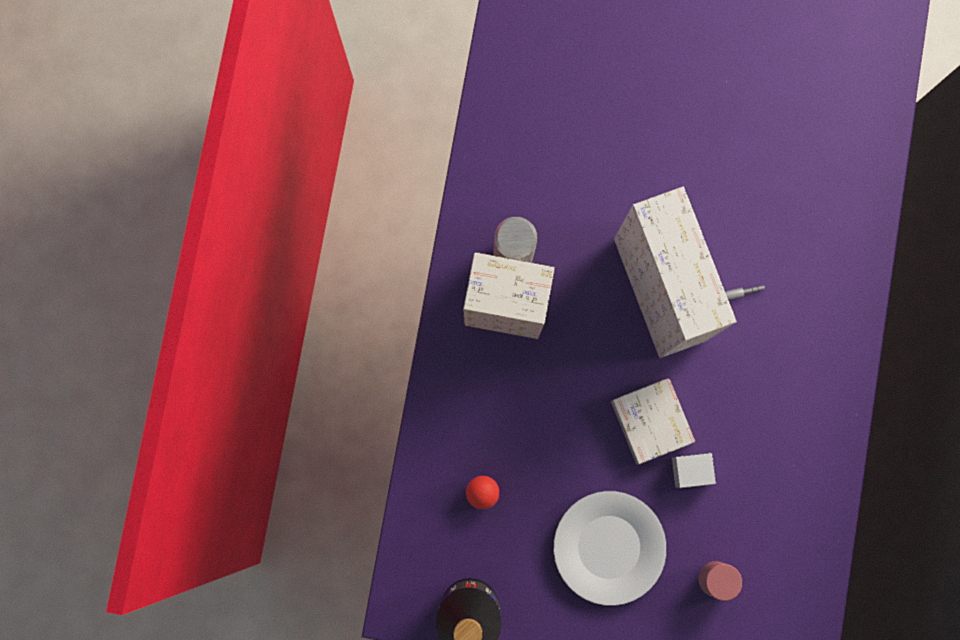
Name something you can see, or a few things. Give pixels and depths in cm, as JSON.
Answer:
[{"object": "block", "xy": [693, 470], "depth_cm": 168.1}, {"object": "ball", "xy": [482, 492], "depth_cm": 167.3}]

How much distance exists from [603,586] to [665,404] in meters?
0.25

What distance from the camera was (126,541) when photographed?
1.59m

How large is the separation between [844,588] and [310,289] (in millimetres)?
1288

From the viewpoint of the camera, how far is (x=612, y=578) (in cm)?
169.8

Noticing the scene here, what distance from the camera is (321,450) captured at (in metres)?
2.62

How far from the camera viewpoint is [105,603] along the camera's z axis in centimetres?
258.0

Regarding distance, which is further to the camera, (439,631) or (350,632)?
(350,632)

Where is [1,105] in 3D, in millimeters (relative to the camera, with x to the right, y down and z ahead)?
(-985, -442, 2702)

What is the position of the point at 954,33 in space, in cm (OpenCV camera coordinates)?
(98.5, -59.5, 272.4)

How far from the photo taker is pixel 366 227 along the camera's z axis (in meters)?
2.67

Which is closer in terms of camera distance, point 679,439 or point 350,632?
point 679,439

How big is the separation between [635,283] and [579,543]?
1.135 ft

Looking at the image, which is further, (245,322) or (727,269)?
(245,322)

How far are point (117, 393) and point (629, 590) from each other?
4.370ft

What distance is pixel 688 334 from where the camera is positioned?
4.986 ft

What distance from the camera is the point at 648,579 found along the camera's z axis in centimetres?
168.7

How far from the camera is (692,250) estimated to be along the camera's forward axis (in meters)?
1.53
